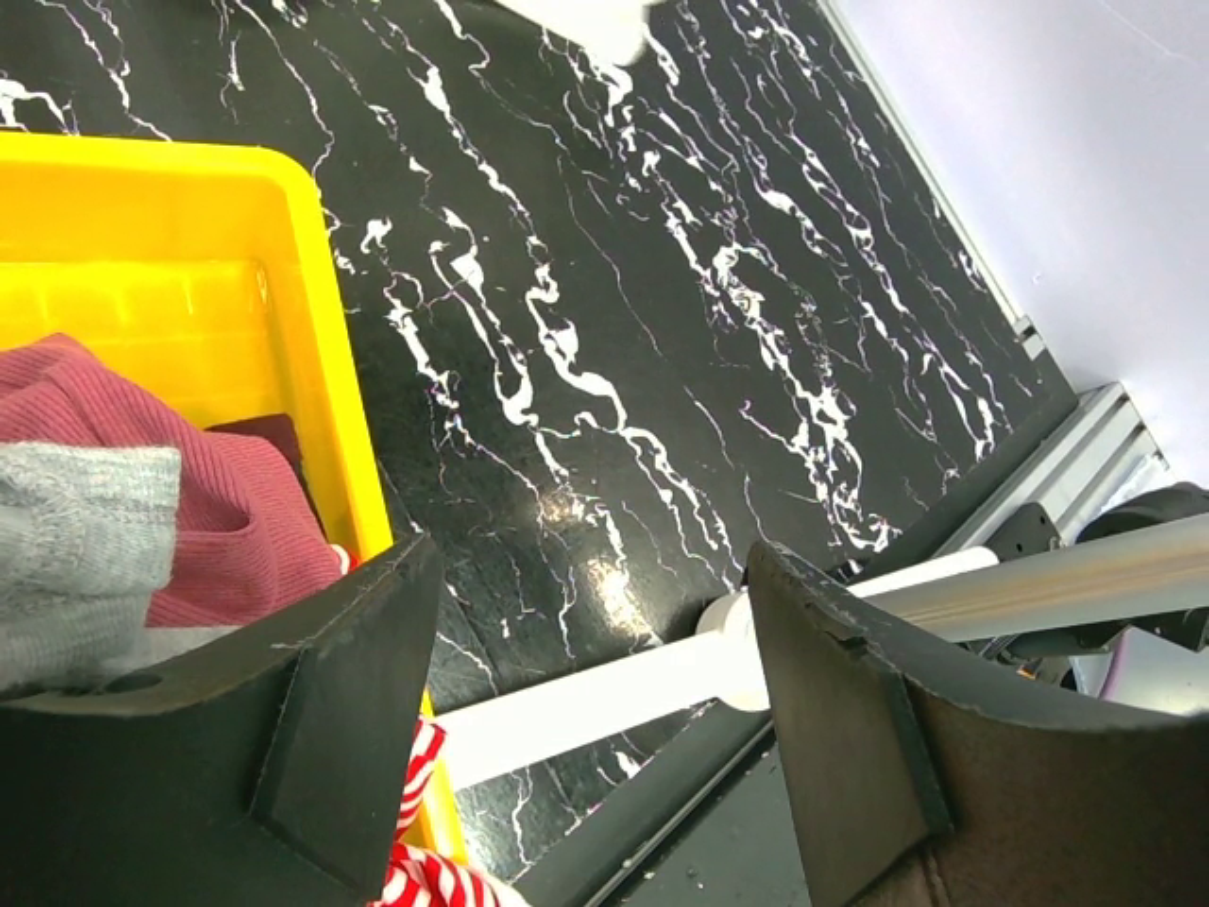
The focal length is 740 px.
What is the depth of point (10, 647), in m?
0.088
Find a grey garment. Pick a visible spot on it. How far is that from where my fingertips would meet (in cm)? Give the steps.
Where the fingertips would meet: at (597, 556), depth ≈ 14.9 cm
Grey garment: at (85, 511), depth ≈ 9.8 cm
Forward = object depth - fingertip depth = 9.8 - 14.9 = -5.1 cm
Right of the fingertips ≈ -6.8 cm
Down from the fingertips ≈ -1.2 cm
Straight-line distance = sqrt(forward^2 + right^2 + down^2) = sqrt((-5.1)^2 + (-6.8)^2 + (-1.2)^2) = 8.6 cm
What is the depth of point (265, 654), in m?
0.084
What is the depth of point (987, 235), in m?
0.632
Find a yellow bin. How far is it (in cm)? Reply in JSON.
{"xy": [178, 256], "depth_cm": 30.5}
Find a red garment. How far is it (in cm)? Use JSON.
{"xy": [254, 552], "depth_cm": 16.0}
